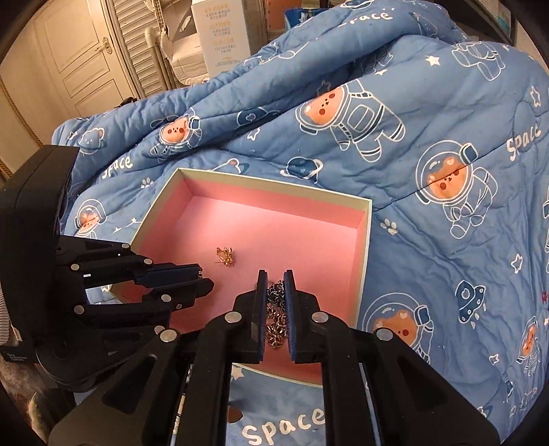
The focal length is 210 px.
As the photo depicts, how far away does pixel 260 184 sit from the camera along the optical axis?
0.19 metres

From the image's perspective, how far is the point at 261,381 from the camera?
13.8 cm

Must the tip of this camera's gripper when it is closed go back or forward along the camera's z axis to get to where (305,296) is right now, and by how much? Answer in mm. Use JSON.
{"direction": "back", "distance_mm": 35}

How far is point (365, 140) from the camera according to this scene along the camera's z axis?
0.595 ft

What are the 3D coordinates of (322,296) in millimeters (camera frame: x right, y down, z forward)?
(43, 66, 176)

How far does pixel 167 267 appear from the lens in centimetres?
15.2

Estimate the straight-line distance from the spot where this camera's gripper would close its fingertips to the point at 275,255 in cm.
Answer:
7.2

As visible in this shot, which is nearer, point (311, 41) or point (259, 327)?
point (259, 327)

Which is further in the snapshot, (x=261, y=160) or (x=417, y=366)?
(x=261, y=160)

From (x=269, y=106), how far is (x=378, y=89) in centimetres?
13.4

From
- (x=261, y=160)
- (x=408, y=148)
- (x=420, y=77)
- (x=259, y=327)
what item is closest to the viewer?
(x=259, y=327)

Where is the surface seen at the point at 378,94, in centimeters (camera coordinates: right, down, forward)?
(9.4, -11.4, 14.8)

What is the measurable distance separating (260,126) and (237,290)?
0.20m

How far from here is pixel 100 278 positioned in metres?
0.10

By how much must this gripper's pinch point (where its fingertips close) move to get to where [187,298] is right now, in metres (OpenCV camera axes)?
(-0.065, 0.021, 0.011)

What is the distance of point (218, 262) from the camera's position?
0.20 metres

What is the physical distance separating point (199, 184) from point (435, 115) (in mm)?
254

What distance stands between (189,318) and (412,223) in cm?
24.5

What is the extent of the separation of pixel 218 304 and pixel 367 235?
141mm

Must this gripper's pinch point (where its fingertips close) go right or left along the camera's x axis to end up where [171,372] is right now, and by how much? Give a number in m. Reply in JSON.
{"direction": "left", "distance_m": 0.033}

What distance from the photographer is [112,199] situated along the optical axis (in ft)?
0.79

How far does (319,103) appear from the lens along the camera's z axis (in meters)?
0.19

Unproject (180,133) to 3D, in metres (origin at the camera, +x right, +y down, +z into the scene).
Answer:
(-0.125, -0.118, 0.247)

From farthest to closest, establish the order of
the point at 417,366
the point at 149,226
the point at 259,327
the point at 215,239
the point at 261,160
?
the point at 261,160 > the point at 215,239 > the point at 149,226 > the point at 259,327 > the point at 417,366

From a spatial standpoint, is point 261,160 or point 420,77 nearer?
point 420,77

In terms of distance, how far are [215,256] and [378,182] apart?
0.18m

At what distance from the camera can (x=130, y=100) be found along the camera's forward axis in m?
1.12
